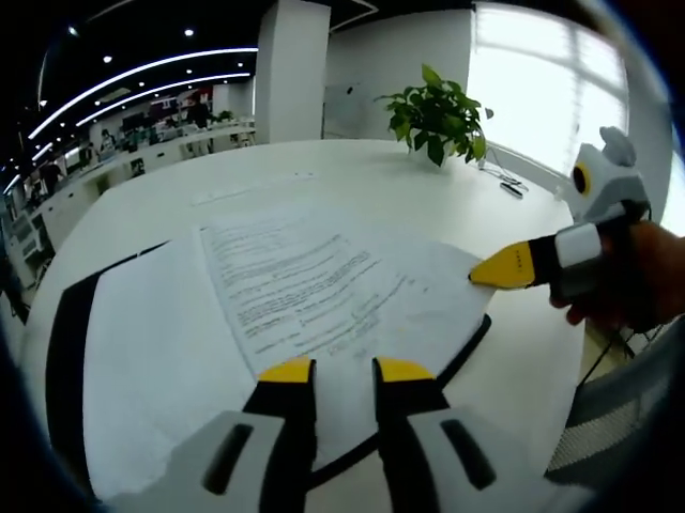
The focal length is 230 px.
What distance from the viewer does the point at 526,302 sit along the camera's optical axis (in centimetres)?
20.4

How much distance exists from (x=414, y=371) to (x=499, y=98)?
2508mm

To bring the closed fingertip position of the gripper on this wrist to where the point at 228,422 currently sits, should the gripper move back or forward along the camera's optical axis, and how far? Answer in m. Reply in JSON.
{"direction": "back", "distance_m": 0.068}

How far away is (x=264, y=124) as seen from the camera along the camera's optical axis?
2.29 metres

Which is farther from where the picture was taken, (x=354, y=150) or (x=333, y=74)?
(x=333, y=74)

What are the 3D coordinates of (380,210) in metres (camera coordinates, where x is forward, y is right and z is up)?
(0.360, 0.058, 0.076)

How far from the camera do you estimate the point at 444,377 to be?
0.455 feet

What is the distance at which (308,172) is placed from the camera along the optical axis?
0.51 m

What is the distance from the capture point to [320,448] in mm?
91

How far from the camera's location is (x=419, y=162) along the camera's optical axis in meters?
0.74

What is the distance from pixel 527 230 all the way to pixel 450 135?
0.34 m

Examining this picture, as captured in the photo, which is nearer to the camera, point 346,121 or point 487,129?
point 487,129

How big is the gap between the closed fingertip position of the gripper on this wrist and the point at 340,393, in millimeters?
27

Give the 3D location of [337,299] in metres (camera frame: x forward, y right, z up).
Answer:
(0.184, -0.006, -0.036)

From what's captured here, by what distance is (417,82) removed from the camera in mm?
1963

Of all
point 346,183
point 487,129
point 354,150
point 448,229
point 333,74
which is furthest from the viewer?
point 333,74

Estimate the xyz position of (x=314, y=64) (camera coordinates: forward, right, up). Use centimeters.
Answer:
(203.6, -38.6, 240.1)

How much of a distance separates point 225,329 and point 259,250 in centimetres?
10.3

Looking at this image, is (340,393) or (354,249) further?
(354,249)

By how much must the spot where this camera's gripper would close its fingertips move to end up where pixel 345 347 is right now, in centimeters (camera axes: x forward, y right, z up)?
(3.2, -0.3, -0.5)

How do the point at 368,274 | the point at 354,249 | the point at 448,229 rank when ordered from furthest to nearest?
the point at 448,229 → the point at 354,249 → the point at 368,274

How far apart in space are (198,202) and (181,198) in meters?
0.08

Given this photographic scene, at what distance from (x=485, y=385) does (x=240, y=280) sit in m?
0.23

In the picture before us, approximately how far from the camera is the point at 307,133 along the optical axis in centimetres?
261.8

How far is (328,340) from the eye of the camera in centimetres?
15.2

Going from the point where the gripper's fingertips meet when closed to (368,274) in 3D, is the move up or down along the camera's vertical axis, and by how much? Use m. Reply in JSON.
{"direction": "up", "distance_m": 0.042}

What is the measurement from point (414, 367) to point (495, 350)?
0.12m
